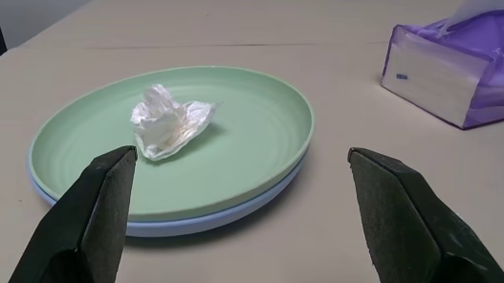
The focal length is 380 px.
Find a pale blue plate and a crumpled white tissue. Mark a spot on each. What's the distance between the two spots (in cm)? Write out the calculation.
Pale blue plate: pixel (205, 222), depth ≈ 19.3 cm
Crumpled white tissue: pixel (169, 122), depth ≈ 25.2 cm
Offset across the image ≈ 5.5 cm
Depth offset = 25.2 - 19.3 = 5.9 cm
Total distance = √(offset across the image² + depth offset²) = √(5.5² + 5.9²) = 8.1 cm
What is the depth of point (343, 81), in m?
0.379
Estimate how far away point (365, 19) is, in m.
0.570
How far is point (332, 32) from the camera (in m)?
0.523
